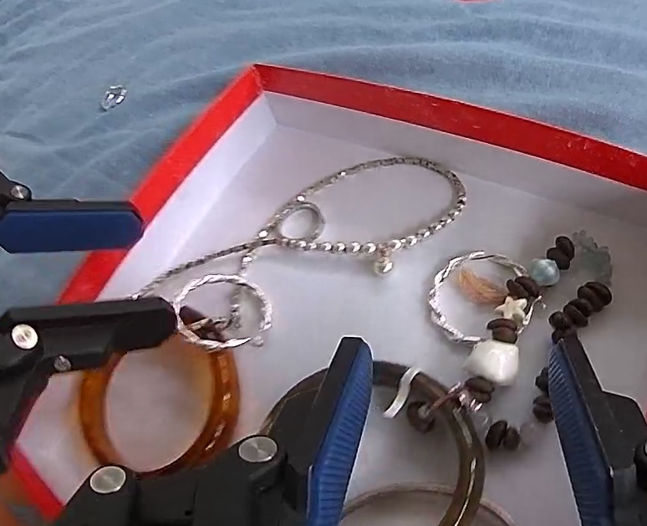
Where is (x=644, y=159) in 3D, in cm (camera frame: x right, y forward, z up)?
(11.0, 15.0, 3.5)

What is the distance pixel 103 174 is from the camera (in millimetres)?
263

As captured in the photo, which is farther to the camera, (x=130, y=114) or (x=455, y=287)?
(x=130, y=114)

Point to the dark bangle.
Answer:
(449,519)

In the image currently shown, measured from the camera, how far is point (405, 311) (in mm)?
187

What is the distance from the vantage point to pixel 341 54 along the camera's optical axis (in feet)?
0.889

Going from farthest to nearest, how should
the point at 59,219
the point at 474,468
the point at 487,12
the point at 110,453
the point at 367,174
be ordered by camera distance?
the point at 487,12
the point at 367,174
the point at 110,453
the point at 59,219
the point at 474,468

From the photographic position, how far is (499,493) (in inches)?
5.60

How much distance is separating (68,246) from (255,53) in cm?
17.6

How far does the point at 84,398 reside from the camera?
0.195 meters

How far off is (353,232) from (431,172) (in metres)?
0.044

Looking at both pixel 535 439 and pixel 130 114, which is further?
pixel 130 114

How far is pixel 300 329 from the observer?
19.5 cm

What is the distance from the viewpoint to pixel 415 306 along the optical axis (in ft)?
0.612

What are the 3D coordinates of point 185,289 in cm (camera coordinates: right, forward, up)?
(-6.0, 21.7, -1.2)

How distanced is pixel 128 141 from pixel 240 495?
0.245 m

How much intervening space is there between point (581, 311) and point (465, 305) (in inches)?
1.65

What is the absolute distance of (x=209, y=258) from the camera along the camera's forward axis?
22.4 cm
